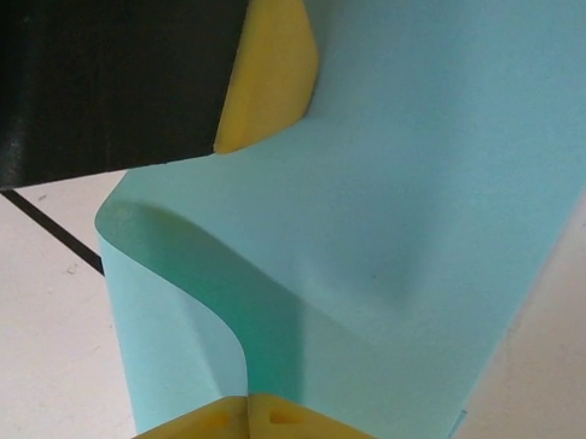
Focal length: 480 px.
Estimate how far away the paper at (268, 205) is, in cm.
11.5
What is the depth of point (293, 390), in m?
0.108
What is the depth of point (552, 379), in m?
0.088
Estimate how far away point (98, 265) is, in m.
0.136
